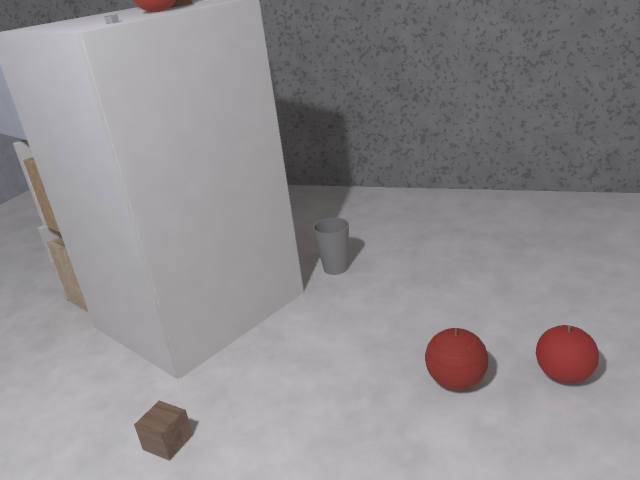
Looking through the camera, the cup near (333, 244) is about 1056mm away.
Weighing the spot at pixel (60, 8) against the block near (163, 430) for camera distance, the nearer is the block near (163, 430).
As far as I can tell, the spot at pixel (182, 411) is 742mm from the camera.
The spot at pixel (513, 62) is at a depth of 1215mm.
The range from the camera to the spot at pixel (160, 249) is 794mm.
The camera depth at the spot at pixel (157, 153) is 757mm.
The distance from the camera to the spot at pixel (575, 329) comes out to 759mm.
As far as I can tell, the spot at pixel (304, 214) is 1358mm from the camera.
